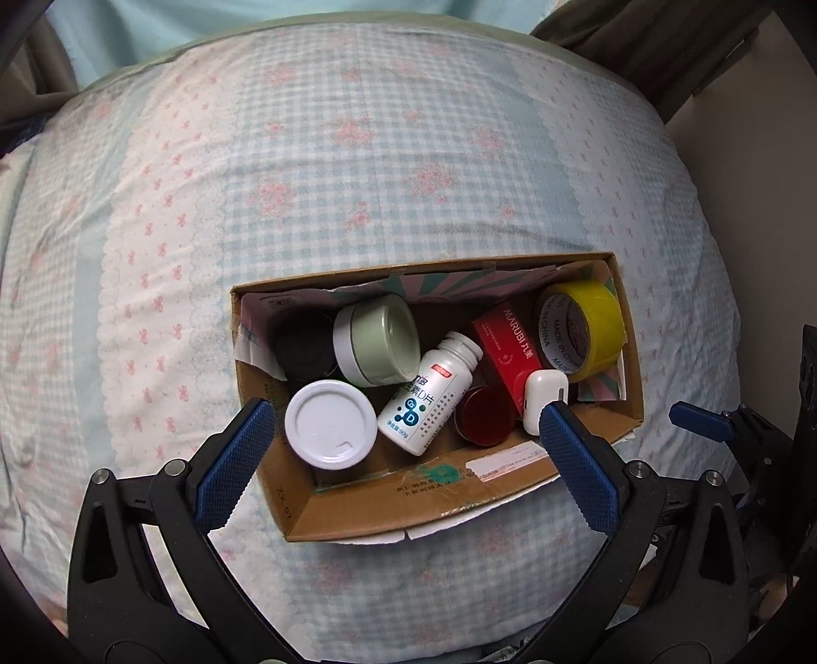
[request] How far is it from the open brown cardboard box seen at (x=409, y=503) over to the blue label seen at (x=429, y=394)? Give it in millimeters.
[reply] 88 millimeters
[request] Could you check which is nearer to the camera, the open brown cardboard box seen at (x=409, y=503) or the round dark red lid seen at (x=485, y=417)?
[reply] the open brown cardboard box
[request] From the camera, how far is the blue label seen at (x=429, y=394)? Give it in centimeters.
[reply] 24.1 centimeters
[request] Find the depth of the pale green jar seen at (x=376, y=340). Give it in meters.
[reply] 0.215 meters
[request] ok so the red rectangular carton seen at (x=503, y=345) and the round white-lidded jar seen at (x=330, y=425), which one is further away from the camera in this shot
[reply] the red rectangular carton
